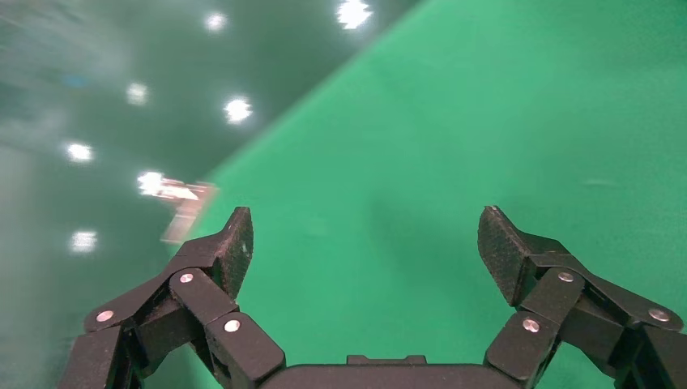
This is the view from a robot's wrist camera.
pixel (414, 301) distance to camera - 25 cm
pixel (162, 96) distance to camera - 46 cm
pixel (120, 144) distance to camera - 49 cm
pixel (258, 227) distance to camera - 34 cm
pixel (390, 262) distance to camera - 27 cm
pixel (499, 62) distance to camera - 25 cm
